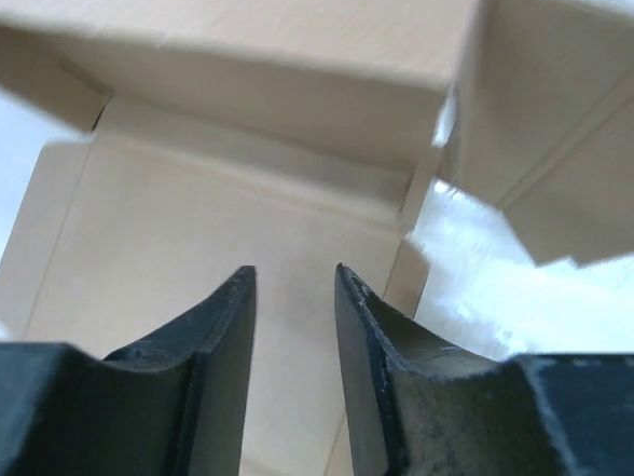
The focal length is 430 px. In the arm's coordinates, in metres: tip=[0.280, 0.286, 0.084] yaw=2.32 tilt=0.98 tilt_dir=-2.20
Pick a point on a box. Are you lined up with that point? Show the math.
Box: pixel (160, 239)
Spot straight below the gripper: (333, 269)
Offset right in the image ≈ -0.100 m
Offset up in the image ≈ 0.016 m
Image right, in the arm's axes = (cos(yaw), sin(yaw)) = (cos(2.32), sin(2.32)) = (-0.681, 0.732)
Image up, in the arm's axes = (-sin(yaw), cos(yaw)) = (-0.732, -0.681)
Move = offset right × image right + offset up × image up = -0.100 × (-0.681, 0.732) + 0.016 × (-0.732, -0.681) = (0.056, -0.084) m
Goal = tip + move = (0.280, 0.286) + (0.056, -0.084) = (0.336, 0.202) m
Distance to move = √(0.056² + (-0.084)²) = 0.101 m
Lined up (within 0.02 m)? 0.101 ≥ 0.02, so no
